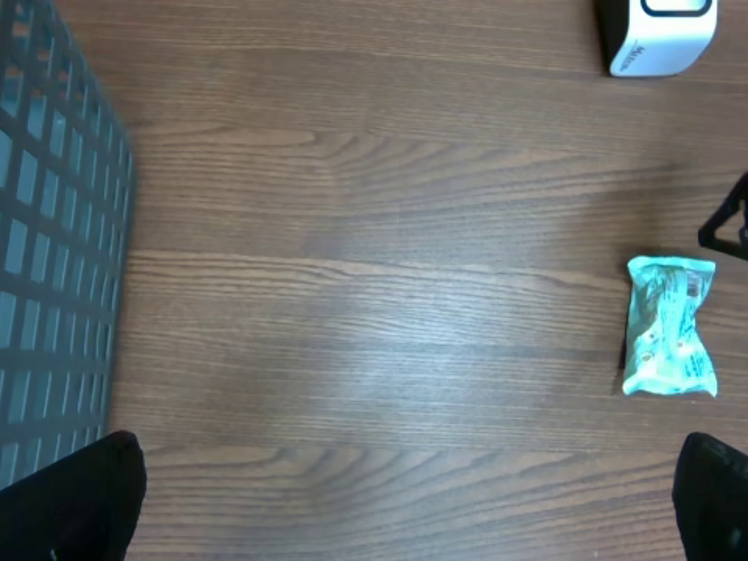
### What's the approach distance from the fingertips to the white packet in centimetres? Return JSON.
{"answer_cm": 29.2}

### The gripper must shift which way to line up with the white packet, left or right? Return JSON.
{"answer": "right"}

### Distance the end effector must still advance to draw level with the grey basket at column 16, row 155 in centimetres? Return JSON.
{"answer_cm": 17.6}

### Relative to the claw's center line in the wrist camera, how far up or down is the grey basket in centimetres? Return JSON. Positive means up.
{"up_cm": 2.0}

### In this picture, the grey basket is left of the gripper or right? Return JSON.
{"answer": "left"}

